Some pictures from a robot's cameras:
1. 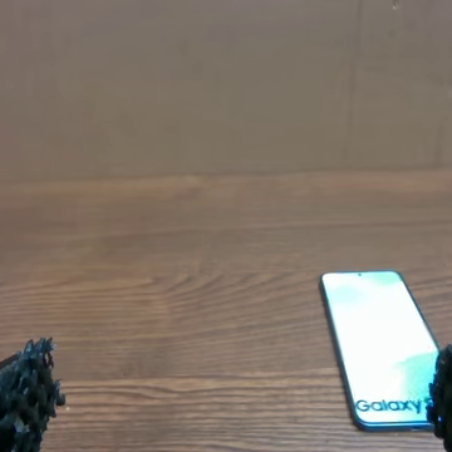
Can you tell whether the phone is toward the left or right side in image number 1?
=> right
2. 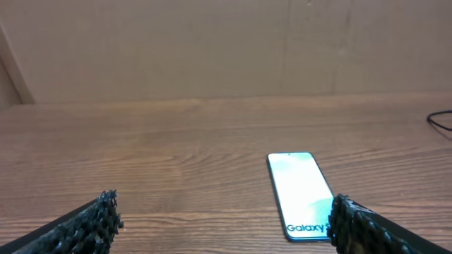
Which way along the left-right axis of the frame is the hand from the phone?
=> left
